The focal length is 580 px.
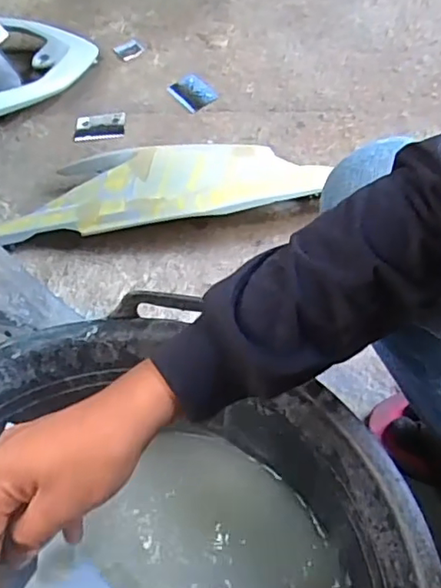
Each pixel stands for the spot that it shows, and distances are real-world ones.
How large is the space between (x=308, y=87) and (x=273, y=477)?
0.726 metres

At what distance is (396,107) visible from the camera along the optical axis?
3.231 ft

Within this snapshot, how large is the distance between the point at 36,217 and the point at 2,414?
42.2 centimetres

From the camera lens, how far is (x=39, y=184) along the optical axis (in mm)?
954

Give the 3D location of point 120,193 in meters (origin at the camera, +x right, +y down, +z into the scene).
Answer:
(-0.145, -0.147, 0.854)

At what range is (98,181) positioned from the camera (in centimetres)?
87.6

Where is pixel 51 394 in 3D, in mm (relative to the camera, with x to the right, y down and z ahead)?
(-153, 91, 539)

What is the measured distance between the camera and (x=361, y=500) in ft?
1.556

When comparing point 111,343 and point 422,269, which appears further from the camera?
point 111,343

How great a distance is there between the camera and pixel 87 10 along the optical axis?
3.953 feet

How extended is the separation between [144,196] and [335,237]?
53.4cm

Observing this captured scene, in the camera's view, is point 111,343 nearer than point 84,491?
No

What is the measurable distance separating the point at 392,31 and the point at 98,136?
23.38 inches

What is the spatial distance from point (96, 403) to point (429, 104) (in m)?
0.865

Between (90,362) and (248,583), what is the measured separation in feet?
0.790

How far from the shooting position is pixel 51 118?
40.52 inches

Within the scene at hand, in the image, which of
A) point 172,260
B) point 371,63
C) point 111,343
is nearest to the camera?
point 111,343

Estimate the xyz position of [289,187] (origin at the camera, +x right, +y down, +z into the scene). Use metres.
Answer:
(0.099, -0.154, 0.825)

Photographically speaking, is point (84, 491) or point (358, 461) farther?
point (358, 461)

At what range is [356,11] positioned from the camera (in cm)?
112.7

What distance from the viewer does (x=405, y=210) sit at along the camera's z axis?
1.135 feet

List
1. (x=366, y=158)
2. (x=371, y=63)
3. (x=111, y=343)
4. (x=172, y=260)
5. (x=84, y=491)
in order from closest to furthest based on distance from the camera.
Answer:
1. (x=84, y=491)
2. (x=366, y=158)
3. (x=111, y=343)
4. (x=172, y=260)
5. (x=371, y=63)

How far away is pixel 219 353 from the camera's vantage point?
0.348m
